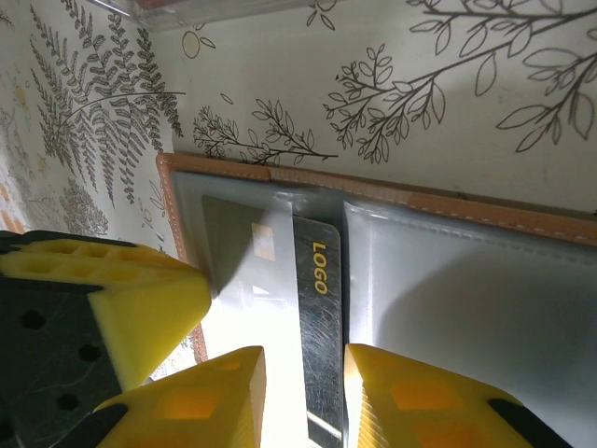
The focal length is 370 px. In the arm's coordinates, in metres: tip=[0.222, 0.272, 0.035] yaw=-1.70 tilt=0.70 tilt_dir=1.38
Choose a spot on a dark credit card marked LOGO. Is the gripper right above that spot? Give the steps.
Dark credit card marked LOGO: at (319, 299)
Going straight down, the gripper lands at: (343, 328)
Gap right in the picture ~ -0.009 m
Gap up in the picture ~ 0.007 m
Picture right, in the arm's axes = (cos(yaw), sin(yaw)) = (cos(-1.70), sin(-1.70)) = (-0.129, -0.992)
Picture up, in the arm's axes = (-sin(yaw), cos(yaw)) = (0.992, -0.129)
Move = gap right * picture right + gap up * picture up = -0.009 * (-0.129, -0.992) + 0.007 * (0.992, -0.129) = (0.008, 0.008) m
Target = tip + move = (0.222, 0.272) + (0.008, 0.008) = (0.230, 0.280) m
Distance to move = sqrt(0.008**2 + 0.008**2) = 0.011 m
Lined up (within 0.02 m)? 0.011 < 0.02, so yes
